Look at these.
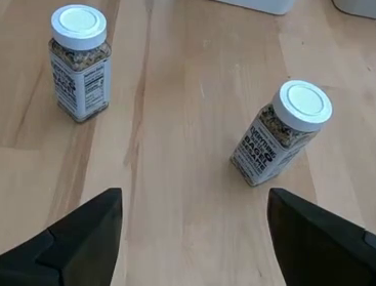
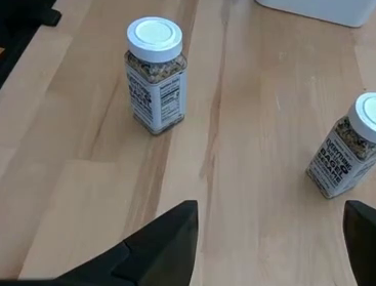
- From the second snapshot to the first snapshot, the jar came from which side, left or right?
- right
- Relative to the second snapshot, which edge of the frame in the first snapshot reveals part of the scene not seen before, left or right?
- right
